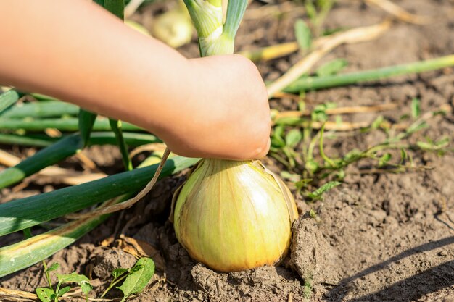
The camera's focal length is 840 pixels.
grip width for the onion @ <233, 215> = 8.3 centimeters
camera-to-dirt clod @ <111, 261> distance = 61.4 centimeters
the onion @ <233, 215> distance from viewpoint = 56.7 centimeters
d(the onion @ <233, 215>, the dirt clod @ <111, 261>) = 10.8 centimeters
